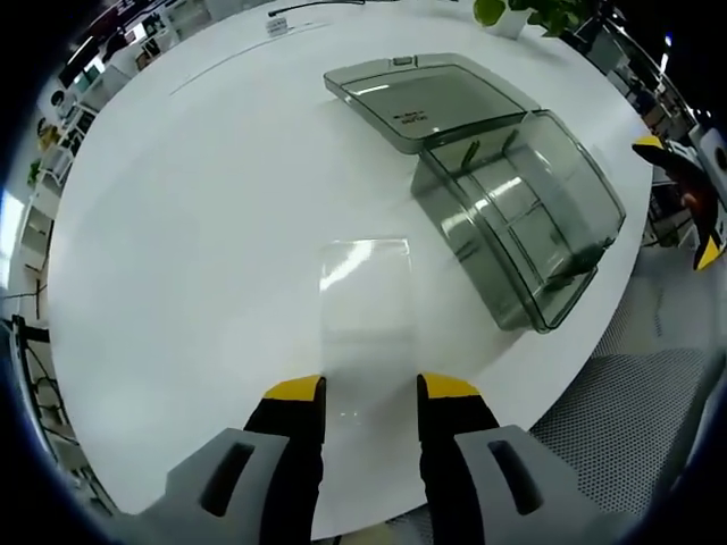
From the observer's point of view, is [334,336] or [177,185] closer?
[334,336]

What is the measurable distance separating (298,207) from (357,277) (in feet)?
0.202

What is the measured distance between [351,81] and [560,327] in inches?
10.05

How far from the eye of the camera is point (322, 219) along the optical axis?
148 millimetres

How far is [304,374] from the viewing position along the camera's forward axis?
126 mm

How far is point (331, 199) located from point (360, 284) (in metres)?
0.060

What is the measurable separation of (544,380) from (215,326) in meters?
0.231

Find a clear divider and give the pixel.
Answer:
(364,295)

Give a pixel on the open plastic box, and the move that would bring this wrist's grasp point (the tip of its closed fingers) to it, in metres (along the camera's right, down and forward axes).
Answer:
[517, 221], offset (0.107, -0.096, 0.036)

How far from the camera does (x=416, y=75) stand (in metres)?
0.161

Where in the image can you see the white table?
(194, 227)

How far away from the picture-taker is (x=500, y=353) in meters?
0.131

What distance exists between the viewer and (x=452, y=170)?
0.156 m

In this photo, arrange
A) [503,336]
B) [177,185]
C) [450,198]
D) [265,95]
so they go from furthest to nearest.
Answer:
[265,95] → [177,185] → [503,336] → [450,198]

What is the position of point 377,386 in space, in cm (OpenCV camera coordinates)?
(0.5, 6.5, 12.5)

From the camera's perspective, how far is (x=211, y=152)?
162 millimetres

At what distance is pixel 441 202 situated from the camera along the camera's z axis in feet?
0.407

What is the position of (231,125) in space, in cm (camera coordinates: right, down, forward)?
(-13.2, -14.1, 17.0)

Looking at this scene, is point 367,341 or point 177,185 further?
point 177,185

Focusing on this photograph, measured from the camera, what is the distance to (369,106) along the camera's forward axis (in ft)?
0.463
